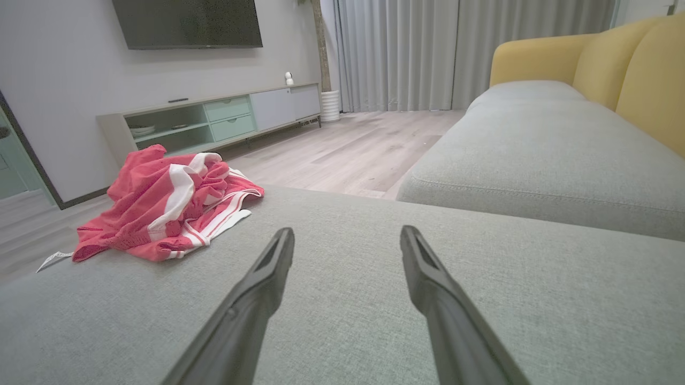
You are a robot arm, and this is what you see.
(1) I want to know how far the point at (x=228, y=68) is from the camera. Use metres.
Solution: 2.4 m
(2) Can you tell me which is farther away, the point at (x=208, y=302) or the dark screen at (x=187, y=21)?
Solution: the dark screen at (x=187, y=21)
(3) Tell me how far into the scene the low cabinet at (x=214, y=118) sits, measured from the camera. Use metres.
Solution: 2.1 m
